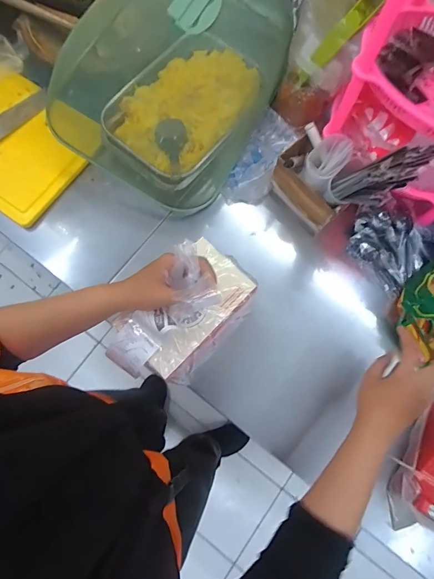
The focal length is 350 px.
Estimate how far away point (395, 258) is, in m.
0.584
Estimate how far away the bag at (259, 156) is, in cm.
64.3
